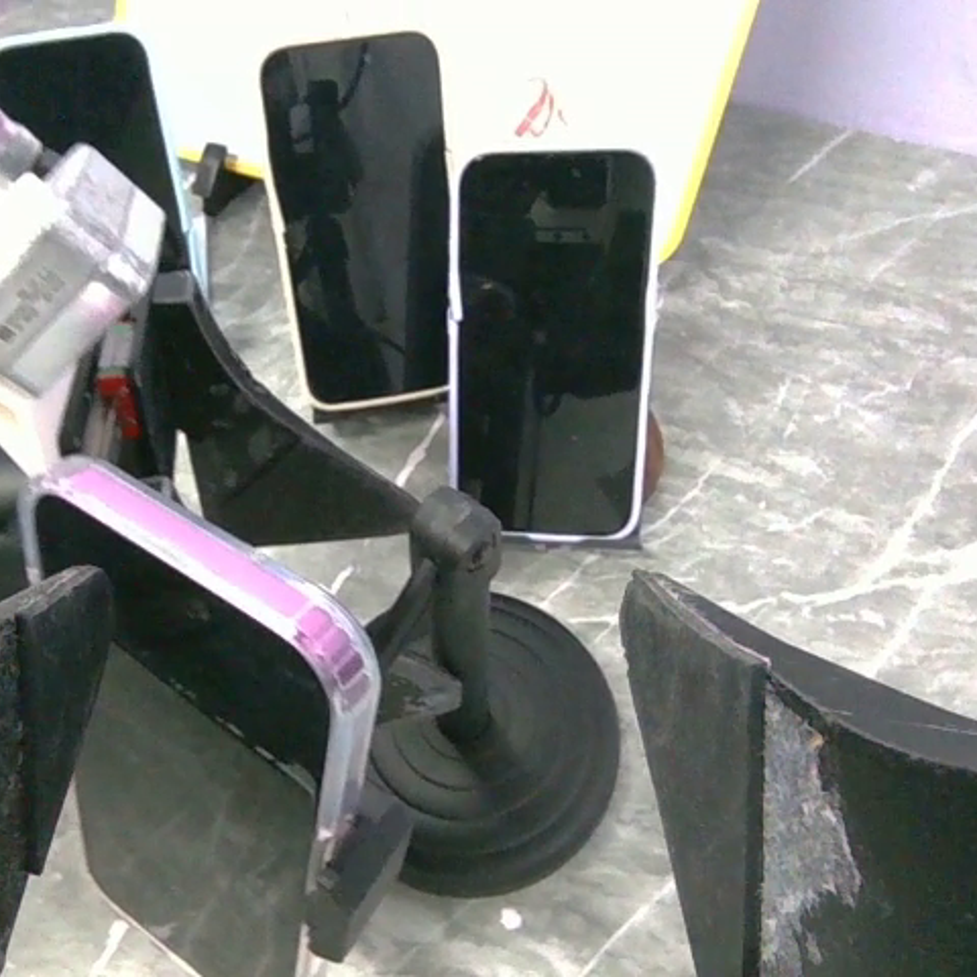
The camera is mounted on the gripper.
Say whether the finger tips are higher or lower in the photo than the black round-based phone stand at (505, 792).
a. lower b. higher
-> b
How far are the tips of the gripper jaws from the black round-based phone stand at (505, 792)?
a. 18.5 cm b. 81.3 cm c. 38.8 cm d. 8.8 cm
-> a
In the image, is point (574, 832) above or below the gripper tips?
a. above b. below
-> b
